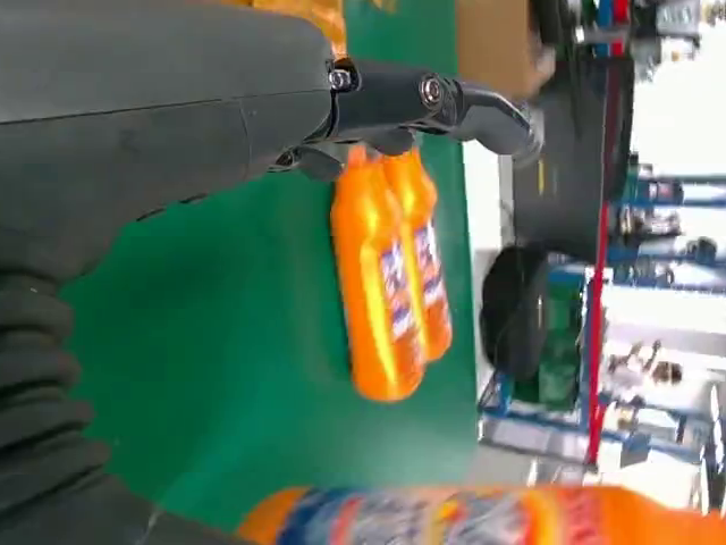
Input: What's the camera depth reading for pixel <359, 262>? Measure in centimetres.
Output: Approx. 50.7 cm.
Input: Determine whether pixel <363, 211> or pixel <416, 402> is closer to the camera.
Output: Pixel <363, 211>.
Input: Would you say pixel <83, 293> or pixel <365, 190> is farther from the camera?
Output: Pixel <365, 190>.
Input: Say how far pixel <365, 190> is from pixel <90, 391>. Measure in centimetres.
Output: Approx. 30.4 cm.
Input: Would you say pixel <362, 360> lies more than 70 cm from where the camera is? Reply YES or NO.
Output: NO.
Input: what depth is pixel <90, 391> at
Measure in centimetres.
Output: Approx. 30.6 cm.
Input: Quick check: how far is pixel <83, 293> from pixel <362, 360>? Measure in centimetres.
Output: Approx. 30.5 cm.
